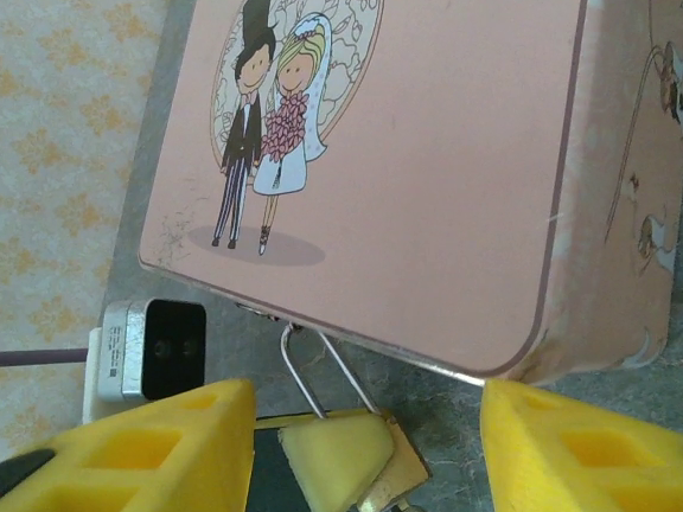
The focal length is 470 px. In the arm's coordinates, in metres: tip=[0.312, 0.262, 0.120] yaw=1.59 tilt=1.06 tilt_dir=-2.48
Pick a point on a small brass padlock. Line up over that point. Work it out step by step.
Small brass padlock: pixel (402, 468)
Going straight down, the gripper lands at: (583, 391)
Offset right in the image: about -0.057 m
Offset up in the image: about -0.027 m
Image right, in the arm's axes = (cos(yaw), sin(yaw)) = (cos(1.59), sin(1.59)) = (-0.019, 1.000)
Image up, in the arm's axes = (-sin(yaw), cos(yaw)) = (-1.000, -0.019)
Move = offset right * image right + offset up * image up = -0.057 * (-0.019, 1.000) + (-0.027) * (-1.000, -0.019) = (0.028, -0.056) m
Target = tip + move = (0.312, 0.262) + (0.028, -0.056) = (0.340, 0.206) m
Distance to move = sqrt(0.028^2 + (-0.056)^2) = 0.063 m
Lined up before the move (within 0.02 m)? 0.063 >= 0.02, so no
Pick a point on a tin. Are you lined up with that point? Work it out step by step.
Tin: pixel (399, 148)
Going straight down, the gripper lands at: (583, 391)
Offset right in the image: about -0.006 m
Offset up in the image: about 0.065 m
Image right, in the arm's axes = (cos(yaw), sin(yaw)) = (cos(1.59), sin(1.59)) = (-0.019, 1.000)
Image up, in the arm's axes = (-sin(yaw), cos(yaw)) = (-1.000, -0.019)
Move = offset right * image right + offset up * image up = -0.006 * (-0.019, 1.000) + 0.065 * (-1.000, -0.019) = (-0.065, -0.007) m
Target = tip + move = (0.312, 0.262) + (-0.065, -0.007) = (0.247, 0.255) m
Distance to move = sqrt((-0.065)^2 + (-0.007)^2) = 0.065 m
Lined up (within 0.02 m)? 0.065 >= 0.02, so no
